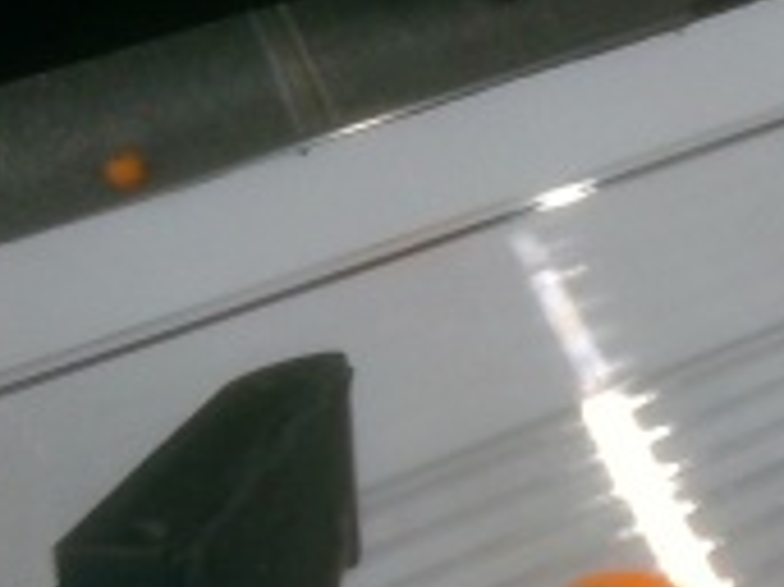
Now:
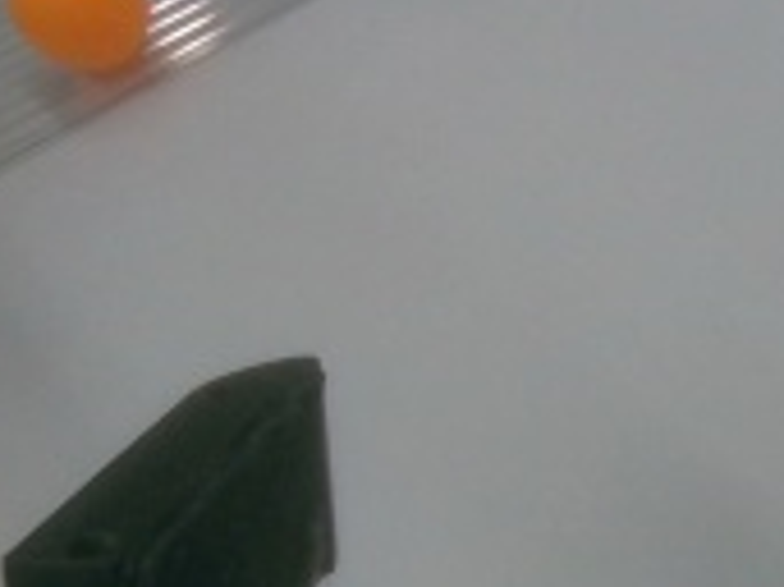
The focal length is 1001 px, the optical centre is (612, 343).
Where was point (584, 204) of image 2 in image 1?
out of view
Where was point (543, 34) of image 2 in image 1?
out of view
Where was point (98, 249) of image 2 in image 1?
out of view
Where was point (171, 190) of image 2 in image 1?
out of view
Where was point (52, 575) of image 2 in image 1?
on the gripper
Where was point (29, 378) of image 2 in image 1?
out of view
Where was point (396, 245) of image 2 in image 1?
out of view
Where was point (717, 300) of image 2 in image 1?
out of view
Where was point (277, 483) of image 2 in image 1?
on the gripper
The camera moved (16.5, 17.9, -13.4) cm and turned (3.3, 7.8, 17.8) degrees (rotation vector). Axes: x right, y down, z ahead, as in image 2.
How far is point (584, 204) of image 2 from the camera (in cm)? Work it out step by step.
Match in image 1: out of view, so can't triangulate
Depth ≈ 27.3 cm
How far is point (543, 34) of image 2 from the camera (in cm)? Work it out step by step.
Match in image 1: out of view, so can't triangulate
Depth ≈ 32.1 cm
